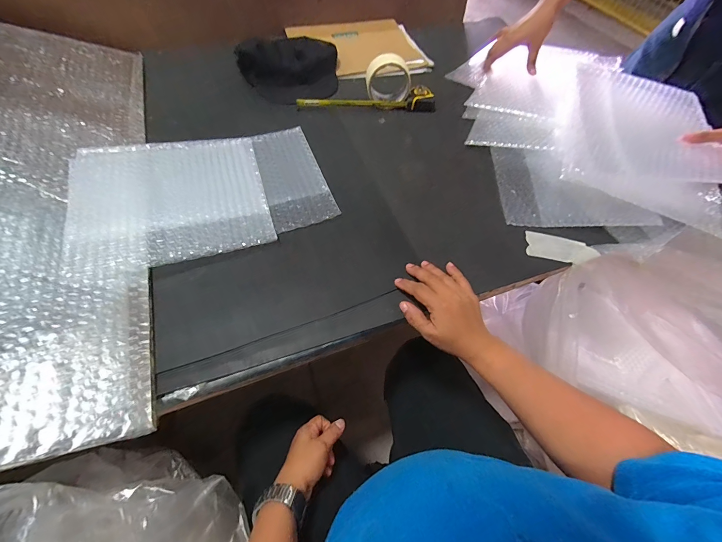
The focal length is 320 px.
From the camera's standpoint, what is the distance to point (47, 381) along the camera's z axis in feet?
1.048

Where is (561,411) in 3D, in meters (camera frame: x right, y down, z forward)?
(0.212, 0.148, 0.340)

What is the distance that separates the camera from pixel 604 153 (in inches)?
18.56

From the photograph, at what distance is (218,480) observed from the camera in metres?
0.401

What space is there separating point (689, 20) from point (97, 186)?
3.358 ft

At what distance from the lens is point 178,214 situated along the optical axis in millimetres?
454

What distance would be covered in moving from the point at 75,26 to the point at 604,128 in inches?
40.75

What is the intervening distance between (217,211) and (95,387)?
0.257m

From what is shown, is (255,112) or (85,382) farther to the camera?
(255,112)

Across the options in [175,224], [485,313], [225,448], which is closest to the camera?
[175,224]

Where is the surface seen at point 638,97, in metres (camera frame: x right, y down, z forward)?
(0.468, -0.292, 0.544)

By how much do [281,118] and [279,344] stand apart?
45.7cm

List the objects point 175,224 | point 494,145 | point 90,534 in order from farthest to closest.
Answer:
point 494,145 > point 175,224 > point 90,534

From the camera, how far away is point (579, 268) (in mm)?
482

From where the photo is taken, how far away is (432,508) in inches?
10.12

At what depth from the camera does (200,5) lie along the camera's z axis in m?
0.713

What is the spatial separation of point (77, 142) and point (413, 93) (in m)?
0.598

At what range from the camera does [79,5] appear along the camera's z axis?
661 mm

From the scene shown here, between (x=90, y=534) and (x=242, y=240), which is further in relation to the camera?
(x=242, y=240)

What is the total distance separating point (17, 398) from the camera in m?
0.301

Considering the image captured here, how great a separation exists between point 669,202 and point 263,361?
60.9 cm

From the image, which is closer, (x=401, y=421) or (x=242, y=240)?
(x=242, y=240)

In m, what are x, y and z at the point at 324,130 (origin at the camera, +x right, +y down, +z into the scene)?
(-0.069, -0.263, 0.604)
